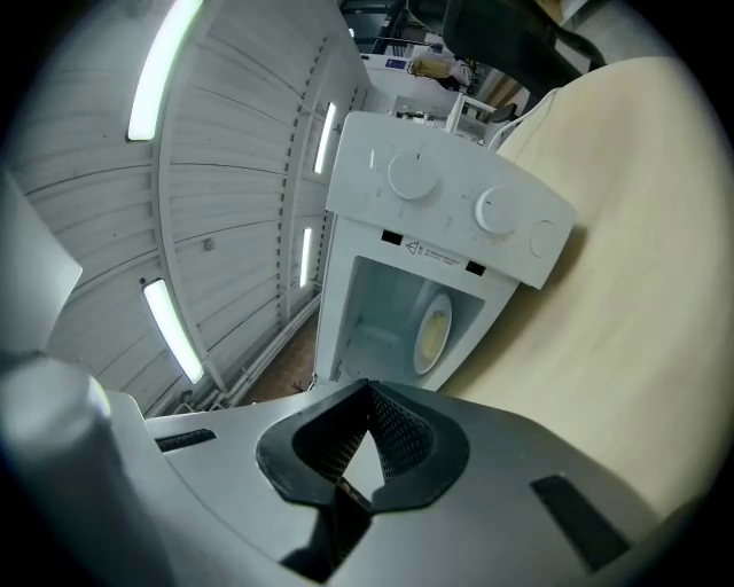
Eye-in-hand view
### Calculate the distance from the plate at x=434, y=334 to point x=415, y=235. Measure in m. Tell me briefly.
A string stretched from the plate at x=434, y=334 to point x=415, y=235 would measure 0.210 m.

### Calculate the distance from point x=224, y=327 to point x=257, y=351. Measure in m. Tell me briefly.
A string stretched from point x=224, y=327 to point x=257, y=351 would measure 0.933 m.

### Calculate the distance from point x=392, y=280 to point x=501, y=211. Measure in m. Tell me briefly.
A string stretched from point x=392, y=280 to point x=501, y=211 would measure 0.369 m.

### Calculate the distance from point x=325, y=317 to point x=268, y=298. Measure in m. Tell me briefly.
A string stretched from point x=325, y=317 to point x=268, y=298 would measure 3.131 m.

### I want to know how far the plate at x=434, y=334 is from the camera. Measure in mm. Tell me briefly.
From where the picture was taken, the plate at x=434, y=334 is about 302 mm away.

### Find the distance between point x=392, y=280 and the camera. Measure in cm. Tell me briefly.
From the lens, point x=392, y=280 is about 48.6 cm away.

